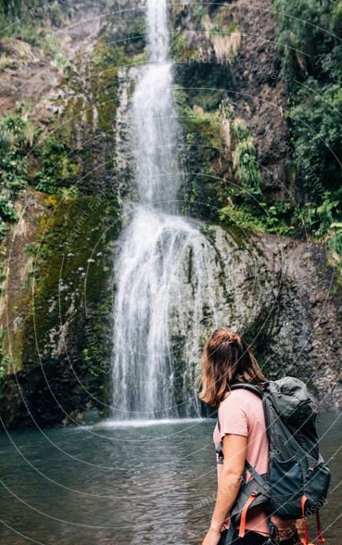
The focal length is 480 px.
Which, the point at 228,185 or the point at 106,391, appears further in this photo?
the point at 228,185

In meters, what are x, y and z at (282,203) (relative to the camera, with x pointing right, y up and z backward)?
(3.91, 2.40, -17.20)

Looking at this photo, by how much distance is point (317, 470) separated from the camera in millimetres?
2300

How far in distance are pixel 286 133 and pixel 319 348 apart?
26.9ft

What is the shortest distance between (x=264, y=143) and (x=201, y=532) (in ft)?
50.7

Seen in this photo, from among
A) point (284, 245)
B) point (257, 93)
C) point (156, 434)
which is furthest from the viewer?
point (257, 93)

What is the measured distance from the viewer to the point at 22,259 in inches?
554

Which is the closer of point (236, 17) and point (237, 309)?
point (237, 309)

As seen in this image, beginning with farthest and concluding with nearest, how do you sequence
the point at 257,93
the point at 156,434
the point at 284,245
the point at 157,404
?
the point at 257,93, the point at 284,245, the point at 157,404, the point at 156,434

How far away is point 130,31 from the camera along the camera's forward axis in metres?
24.3

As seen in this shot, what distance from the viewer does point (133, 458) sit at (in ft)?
27.2

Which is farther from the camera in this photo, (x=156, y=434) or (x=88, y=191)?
(x=88, y=191)

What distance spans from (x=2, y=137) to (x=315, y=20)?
35.1 feet

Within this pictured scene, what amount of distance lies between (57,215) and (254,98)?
9.17m

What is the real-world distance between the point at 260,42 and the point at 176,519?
18.5 meters

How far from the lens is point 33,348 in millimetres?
12720

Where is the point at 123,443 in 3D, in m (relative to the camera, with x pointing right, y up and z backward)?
(-0.97, -3.51, -9.63)

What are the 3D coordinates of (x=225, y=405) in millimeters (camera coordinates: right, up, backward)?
(280, -681, -2416)

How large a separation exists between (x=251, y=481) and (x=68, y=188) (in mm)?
15189

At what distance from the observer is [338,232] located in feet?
47.3

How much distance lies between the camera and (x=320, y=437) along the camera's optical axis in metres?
8.76

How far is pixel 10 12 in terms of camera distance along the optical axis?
23.4 meters

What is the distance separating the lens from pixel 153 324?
44.7 feet
